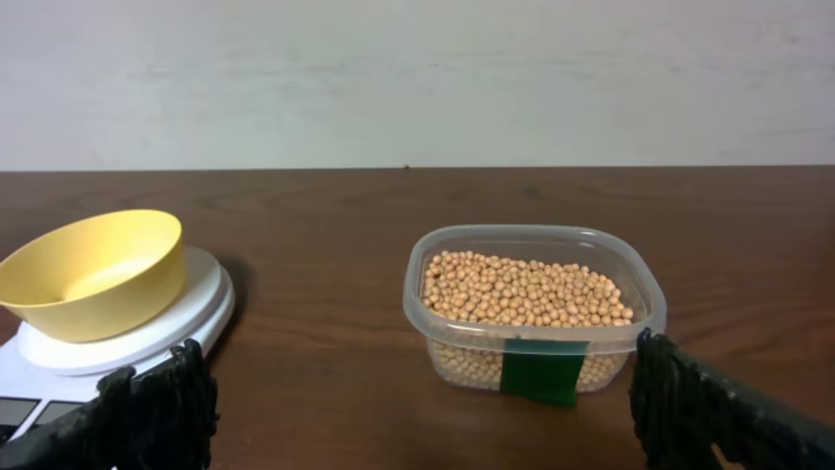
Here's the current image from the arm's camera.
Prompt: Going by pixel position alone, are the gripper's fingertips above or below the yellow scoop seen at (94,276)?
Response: In the photo, the gripper's fingertips are below the yellow scoop seen at (94,276).

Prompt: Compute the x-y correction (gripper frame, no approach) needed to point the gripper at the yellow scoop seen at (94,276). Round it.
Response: Aligning the claw with the yellow scoop seen at (94,276) in the gripper's own frame takes 26 centimetres left and 10 centimetres down.

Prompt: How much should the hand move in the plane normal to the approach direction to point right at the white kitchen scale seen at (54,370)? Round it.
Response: In gripper coordinates, pointing the fingers straight at the white kitchen scale seen at (54,370) calls for a shift of 25 centimetres left and 13 centimetres down.

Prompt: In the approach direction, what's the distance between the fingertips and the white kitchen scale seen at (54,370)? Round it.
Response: Estimated 15 centimetres.

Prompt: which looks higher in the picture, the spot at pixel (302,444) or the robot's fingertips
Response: The robot's fingertips are higher in the picture.

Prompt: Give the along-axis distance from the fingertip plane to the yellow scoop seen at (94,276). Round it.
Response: I'd say 22 centimetres.

